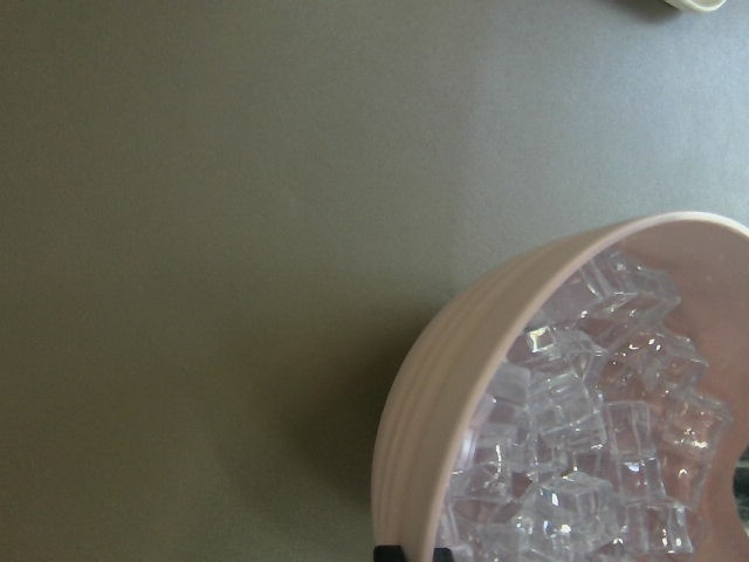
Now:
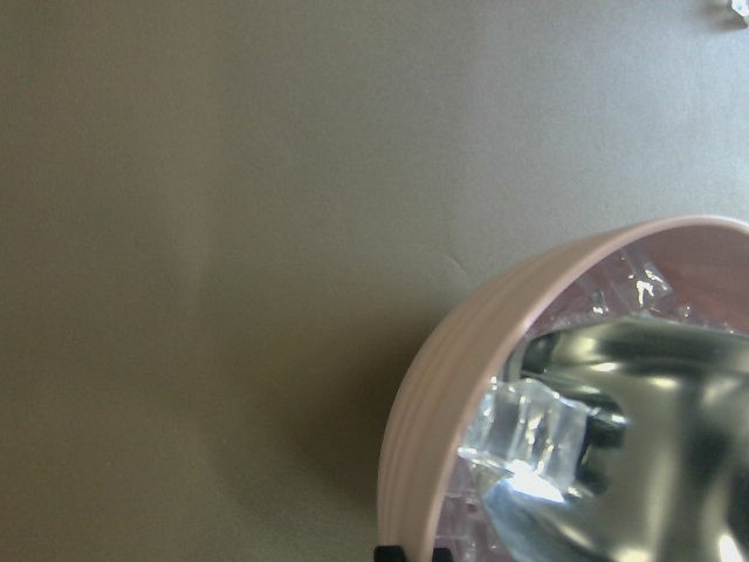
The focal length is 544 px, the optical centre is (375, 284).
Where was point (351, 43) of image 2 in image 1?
[349, 92]
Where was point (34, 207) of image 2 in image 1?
[39, 257]
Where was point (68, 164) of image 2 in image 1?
[72, 215]
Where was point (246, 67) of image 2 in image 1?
[246, 117]
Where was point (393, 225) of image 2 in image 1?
[389, 266]
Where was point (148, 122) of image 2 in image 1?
[150, 173]
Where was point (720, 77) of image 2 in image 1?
[713, 114]
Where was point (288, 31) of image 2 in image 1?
[287, 81]
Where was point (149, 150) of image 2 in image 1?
[151, 200]
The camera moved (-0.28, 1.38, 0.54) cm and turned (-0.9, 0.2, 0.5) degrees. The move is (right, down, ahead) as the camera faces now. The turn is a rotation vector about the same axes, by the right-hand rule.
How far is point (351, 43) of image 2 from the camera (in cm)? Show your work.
Match in image 1: (349, 92)
Lens distortion: small
With the camera's turn undone = (349, 92) rotated by (0.9, -0.2, -0.5) degrees = (345, 83)
Disparity in y = 83 - 43 = 40 px
Pixels from centre = 83 - 284 = -201 px
Depth = (focal length · move down - pixels from centre · move ahead) / disparity = (544 · 1.38 - (-201) · 0.54) / 40 = (750.72 - (-108.54)) / 40 = 859.26 / 40 = 21.5 cm
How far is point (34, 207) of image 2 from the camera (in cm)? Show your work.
Match in image 1: (39, 257)
Lens distortion: small
With the camera's turn undone = (39, 257) rotated by (0.9, -0.2, -0.5) degrees = (36, 251)
Disparity in y = 251 - 207 = 44 px
Pixels from centre = 251 - 284 = -33 px
Depth = (focal length · move down - pixels from centre · move ahead) / disparity = (544 · 1.38 - (-33) · 0.54) / 44 = (750.72 - (-17.82)) / 44 = 768.54 / 44 = 17.5 cm
